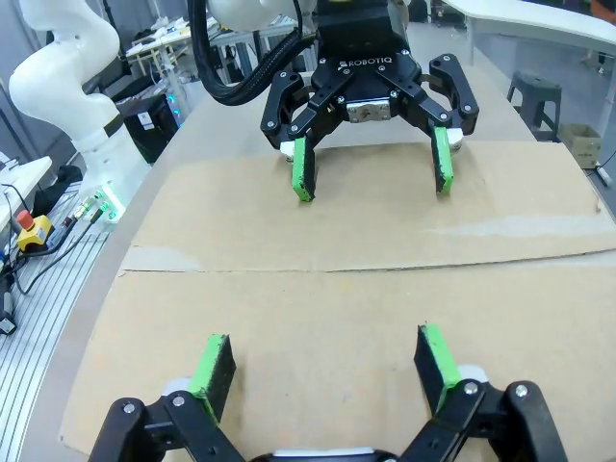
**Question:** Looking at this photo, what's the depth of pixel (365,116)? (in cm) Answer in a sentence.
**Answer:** Its depth is about 24.6 centimetres.

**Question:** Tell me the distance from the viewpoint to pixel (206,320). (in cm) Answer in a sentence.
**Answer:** It's 16.5 centimetres away.

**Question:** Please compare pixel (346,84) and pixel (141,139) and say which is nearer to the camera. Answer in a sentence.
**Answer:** Pixel (346,84) is nearer.

